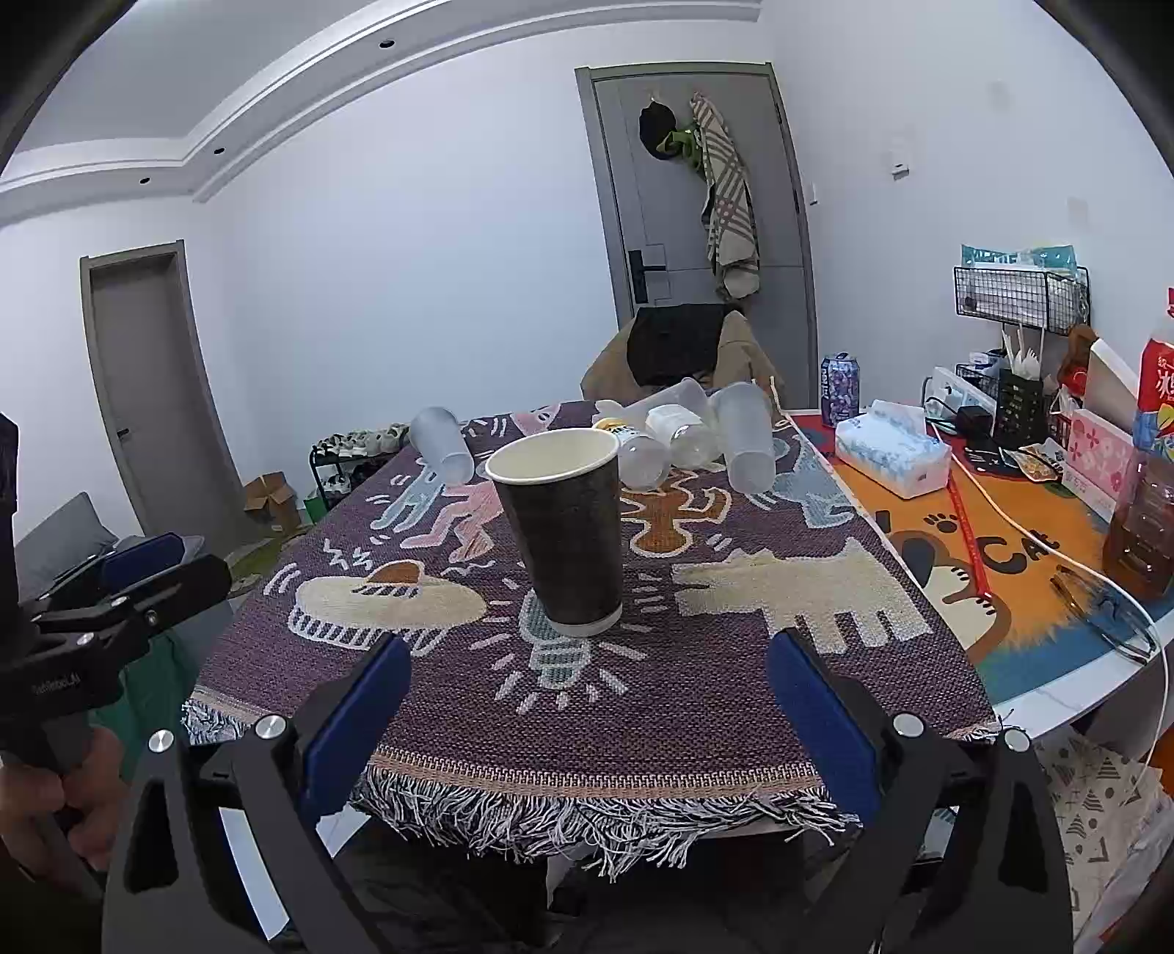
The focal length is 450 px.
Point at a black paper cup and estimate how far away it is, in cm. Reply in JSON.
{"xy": [556, 481], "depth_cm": 25.7}
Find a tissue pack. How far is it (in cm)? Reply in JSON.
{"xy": [886, 445], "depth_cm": 43.9}
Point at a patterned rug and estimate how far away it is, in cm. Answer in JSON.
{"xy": [637, 740], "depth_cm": 23.9}
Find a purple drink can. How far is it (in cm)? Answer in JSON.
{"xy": [837, 372], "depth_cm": 59.4}
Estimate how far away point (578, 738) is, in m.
0.245
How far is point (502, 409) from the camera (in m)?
2.103
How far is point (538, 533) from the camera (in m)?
0.281
